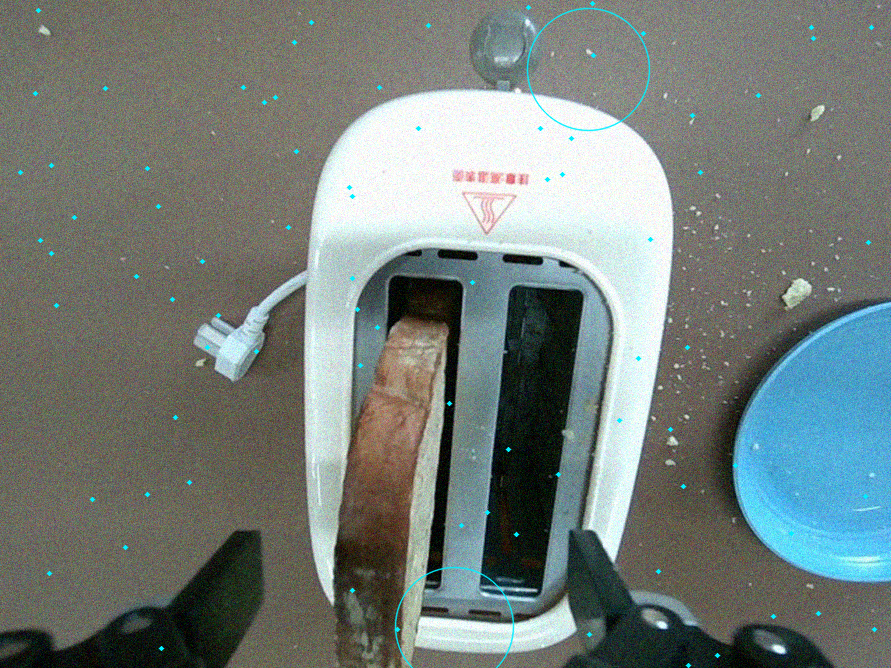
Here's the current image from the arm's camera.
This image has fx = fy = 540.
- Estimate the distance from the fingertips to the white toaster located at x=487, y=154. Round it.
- About 0.12 m from the white toaster located at x=487, y=154.
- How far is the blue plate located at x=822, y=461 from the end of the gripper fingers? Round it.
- Around 0.33 m, I'd say.
